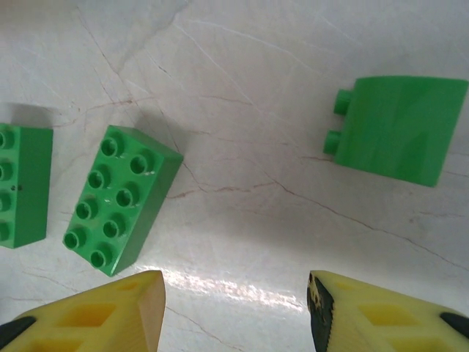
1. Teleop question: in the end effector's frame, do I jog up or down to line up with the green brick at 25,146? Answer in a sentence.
Shift up.
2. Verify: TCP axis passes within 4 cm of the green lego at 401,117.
No.
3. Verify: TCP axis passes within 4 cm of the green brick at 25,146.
No.
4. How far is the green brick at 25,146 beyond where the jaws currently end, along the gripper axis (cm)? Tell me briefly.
Looks like 6.8 cm.
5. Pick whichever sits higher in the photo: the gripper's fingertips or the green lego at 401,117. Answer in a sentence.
In the photo, the green lego at 401,117 appears higher than the gripper's fingertips.
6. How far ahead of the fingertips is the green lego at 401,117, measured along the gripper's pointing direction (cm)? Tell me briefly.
1.9 cm along the approach axis.
